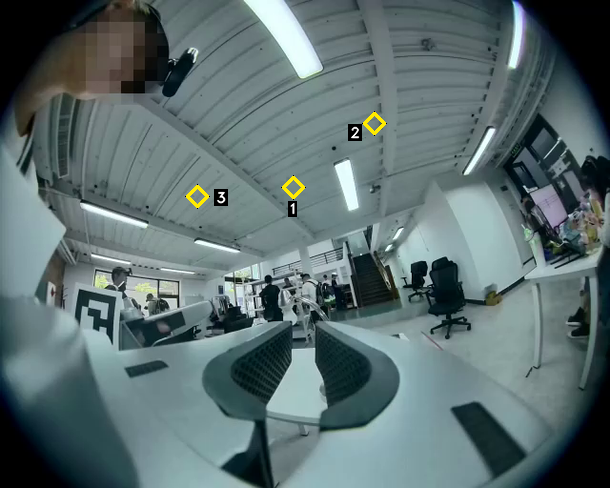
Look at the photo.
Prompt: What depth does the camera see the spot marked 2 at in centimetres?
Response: 149 cm

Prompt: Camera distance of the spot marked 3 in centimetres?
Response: 214 cm

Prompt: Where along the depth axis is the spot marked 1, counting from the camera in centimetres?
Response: 253 cm

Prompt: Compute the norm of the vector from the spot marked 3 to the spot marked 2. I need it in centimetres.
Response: 303 cm

